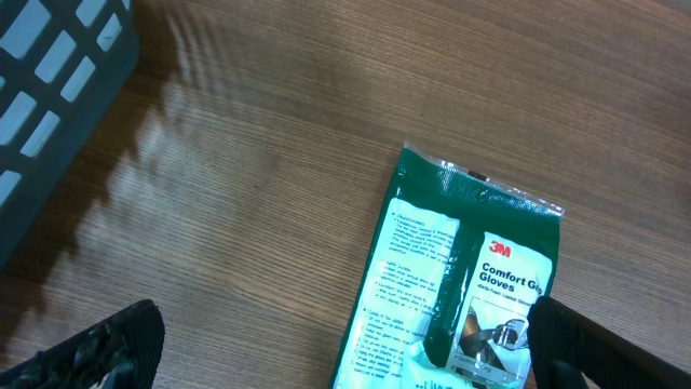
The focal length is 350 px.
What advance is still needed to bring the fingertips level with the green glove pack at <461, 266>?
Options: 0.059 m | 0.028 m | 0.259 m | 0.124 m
0.124 m

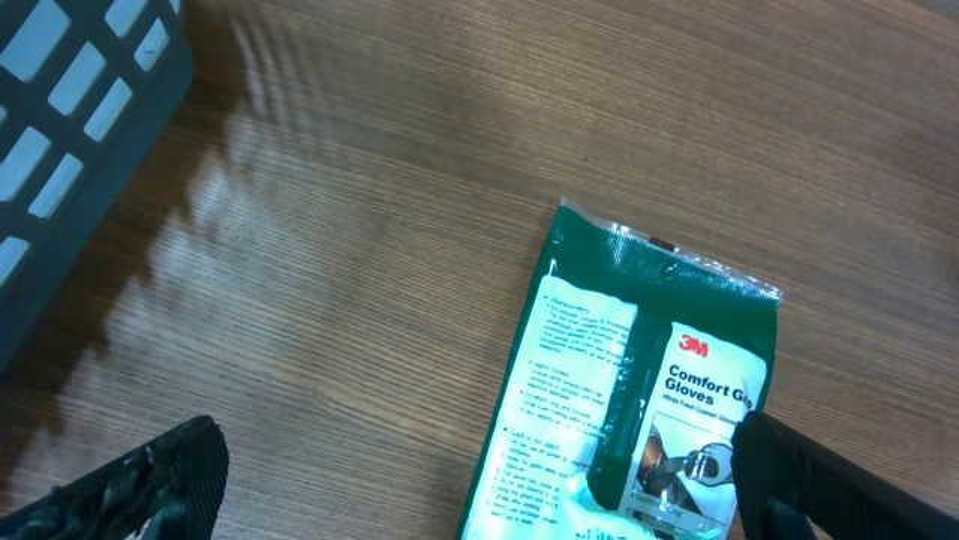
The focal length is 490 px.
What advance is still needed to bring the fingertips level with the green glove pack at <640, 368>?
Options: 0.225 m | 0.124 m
0.124 m

